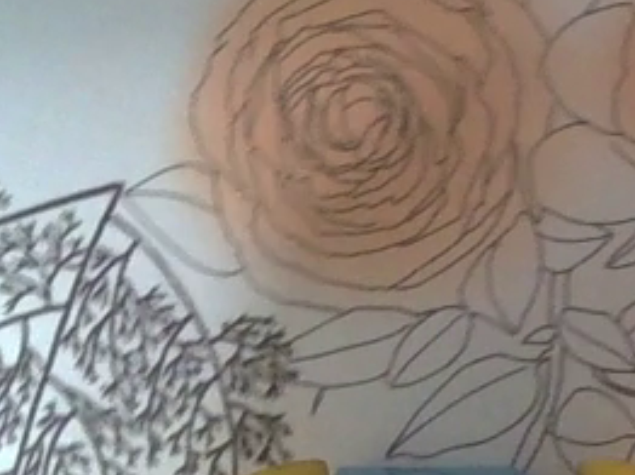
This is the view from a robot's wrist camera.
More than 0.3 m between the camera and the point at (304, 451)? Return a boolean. False
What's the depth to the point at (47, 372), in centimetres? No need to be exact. 11 cm or so.
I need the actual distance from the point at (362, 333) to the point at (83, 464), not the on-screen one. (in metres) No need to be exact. Roughly 0.03 m in a straight line.
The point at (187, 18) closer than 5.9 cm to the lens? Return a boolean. False
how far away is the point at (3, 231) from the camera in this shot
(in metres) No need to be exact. I'd say 0.11 m.
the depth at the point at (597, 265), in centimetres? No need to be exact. Somewhere near 10 cm.
